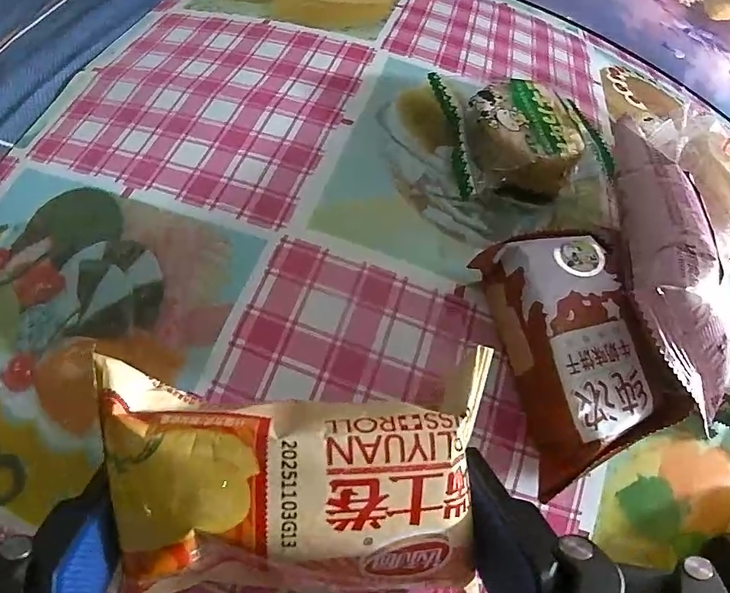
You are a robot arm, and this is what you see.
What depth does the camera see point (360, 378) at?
Close to 13.6 cm.
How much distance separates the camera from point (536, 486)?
Around 12.9 cm.
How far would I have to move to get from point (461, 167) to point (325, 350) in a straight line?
About 9.2 cm, straight-line.
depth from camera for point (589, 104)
I'd estimate 22.8 cm.
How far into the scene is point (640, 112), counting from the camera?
Looks like 24.0 cm.
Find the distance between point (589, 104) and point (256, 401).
Roughly 23.5 cm.
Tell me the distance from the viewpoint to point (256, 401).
12.8 cm, roughly.
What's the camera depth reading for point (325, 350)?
About 13.8 cm.
